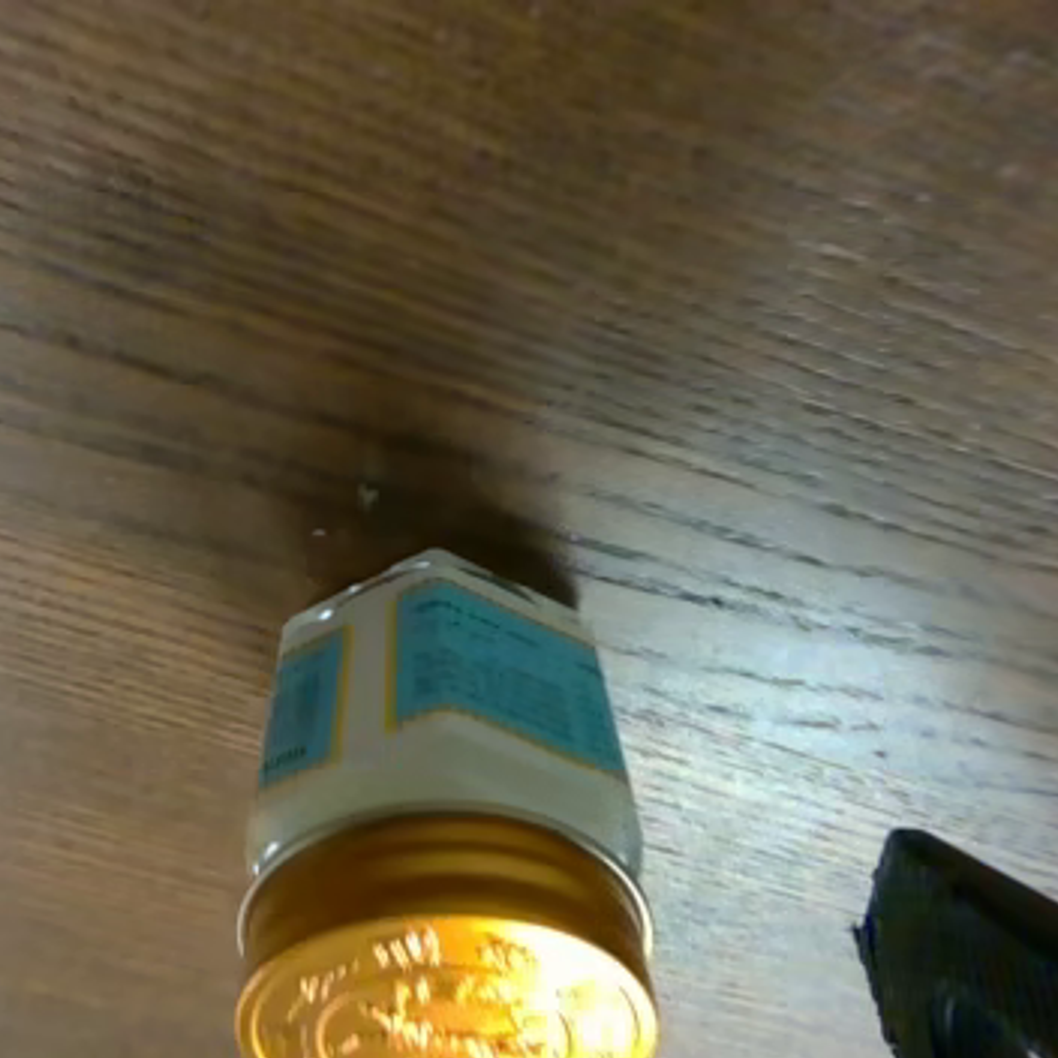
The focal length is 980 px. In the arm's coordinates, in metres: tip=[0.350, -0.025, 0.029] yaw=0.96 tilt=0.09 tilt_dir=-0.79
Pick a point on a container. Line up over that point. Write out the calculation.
Container: at (446, 912)
Going straight down, the gripper lands at: (398, 888)
Gap right in the image ≈ 0.004 m
Gap up in the image ≈ 0.011 m (measured parallel to the ground, though from here the point appears below the landing spot)
Image right, in the arm's axes = (cos(yaw), sin(yaw)) = (cos(0.96), sin(0.96)) = (0.574, 0.819)
Image up, in the arm's axes = (-sin(yaw), cos(yaw)) = (-0.819, 0.574)
Move = gap right · image right + gap up · image up = 0.004 · (0.574, 0.819) + 0.011 · (-0.819, 0.574) = (-0.007, 0.010) m
Target = tip + move = (0.350, -0.025) + (-0.007, 0.010) = (0.343, -0.015) m
Length of the move = √((-0.007)² + 0.010²) = 0.012 m
Lined up before the move (within 0.02 m)? 0.012 < 0.02, so yes
